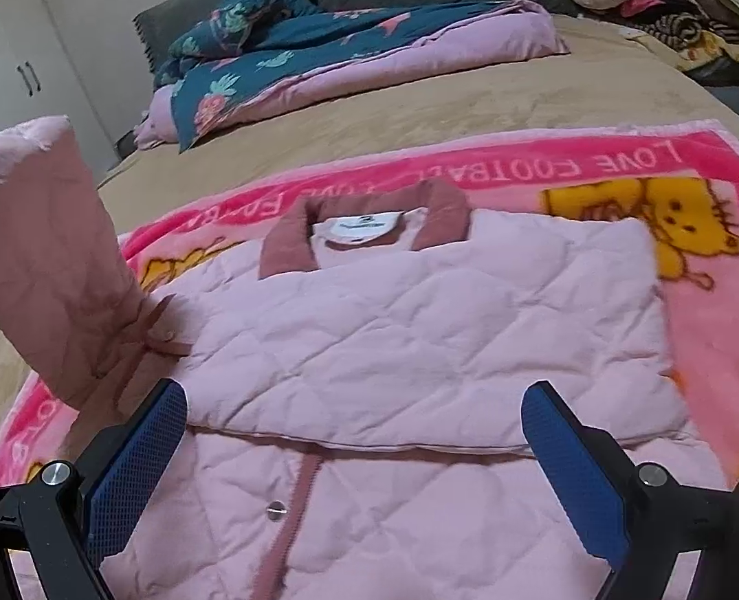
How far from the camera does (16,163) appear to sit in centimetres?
20.4

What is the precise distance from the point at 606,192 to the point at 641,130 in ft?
0.72

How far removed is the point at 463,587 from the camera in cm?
17.9

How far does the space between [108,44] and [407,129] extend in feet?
7.80

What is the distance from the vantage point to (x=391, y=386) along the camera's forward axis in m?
0.26

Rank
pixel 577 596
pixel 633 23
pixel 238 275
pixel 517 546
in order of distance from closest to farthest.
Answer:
pixel 577 596, pixel 517 546, pixel 238 275, pixel 633 23

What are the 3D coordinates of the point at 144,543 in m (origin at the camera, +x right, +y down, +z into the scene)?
(-0.160, 0.181, 0.236)

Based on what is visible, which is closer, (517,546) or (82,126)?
(517,546)

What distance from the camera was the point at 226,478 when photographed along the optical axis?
0.27 m

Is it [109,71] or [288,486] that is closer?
[288,486]

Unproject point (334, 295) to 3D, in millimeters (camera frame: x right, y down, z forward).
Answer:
(-26, -3, 318)

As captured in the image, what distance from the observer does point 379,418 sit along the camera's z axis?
25.0 centimetres

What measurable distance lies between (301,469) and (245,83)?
117.9cm

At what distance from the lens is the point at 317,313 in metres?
0.31

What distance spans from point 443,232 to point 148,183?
106.2 cm

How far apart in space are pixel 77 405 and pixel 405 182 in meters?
0.50

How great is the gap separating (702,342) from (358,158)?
0.57 meters

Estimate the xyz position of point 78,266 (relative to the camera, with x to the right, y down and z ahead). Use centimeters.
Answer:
(-25.3, -2.5, 30.2)

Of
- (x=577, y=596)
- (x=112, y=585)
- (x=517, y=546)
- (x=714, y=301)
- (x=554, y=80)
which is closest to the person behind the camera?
(x=577, y=596)

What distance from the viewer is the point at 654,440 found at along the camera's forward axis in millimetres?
197

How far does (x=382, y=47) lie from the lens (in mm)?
1044

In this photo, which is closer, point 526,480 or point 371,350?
point 526,480

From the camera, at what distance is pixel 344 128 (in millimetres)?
865
